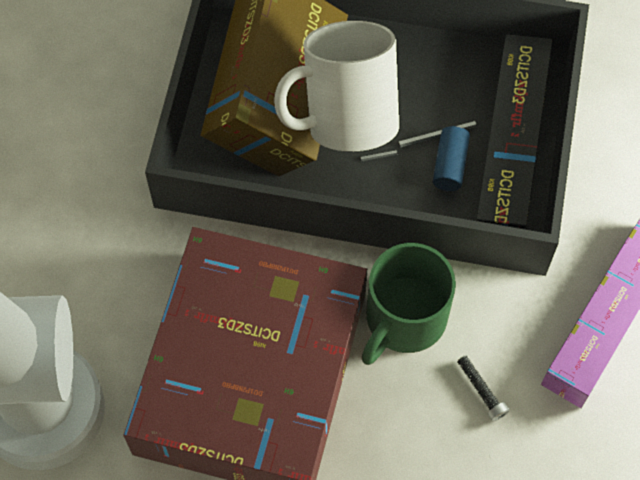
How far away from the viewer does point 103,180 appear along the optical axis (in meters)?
1.311

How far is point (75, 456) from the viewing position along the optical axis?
1188 mm

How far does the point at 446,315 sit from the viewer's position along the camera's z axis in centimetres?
119.4

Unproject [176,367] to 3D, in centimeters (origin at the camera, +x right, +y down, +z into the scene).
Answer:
(-12.4, 11.0, 116.4)

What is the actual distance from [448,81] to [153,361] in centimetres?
42.5

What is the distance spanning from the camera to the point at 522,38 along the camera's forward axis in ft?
4.367

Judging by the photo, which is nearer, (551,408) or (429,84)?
(551,408)

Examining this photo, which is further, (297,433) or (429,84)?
(429,84)

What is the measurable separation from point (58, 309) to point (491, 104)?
0.513 m

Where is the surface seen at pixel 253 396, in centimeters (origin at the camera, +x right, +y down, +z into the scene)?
(-5.7, 13.4, 115.3)

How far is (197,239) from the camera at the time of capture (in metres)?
1.214

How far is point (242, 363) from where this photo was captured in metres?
1.166

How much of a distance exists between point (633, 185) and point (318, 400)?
393 millimetres

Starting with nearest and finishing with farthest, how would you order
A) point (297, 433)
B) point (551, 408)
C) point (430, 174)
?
point (297, 433), point (551, 408), point (430, 174)

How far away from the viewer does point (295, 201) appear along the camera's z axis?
122.6 cm

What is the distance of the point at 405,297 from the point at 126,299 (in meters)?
0.261

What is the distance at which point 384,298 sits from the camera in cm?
125.6
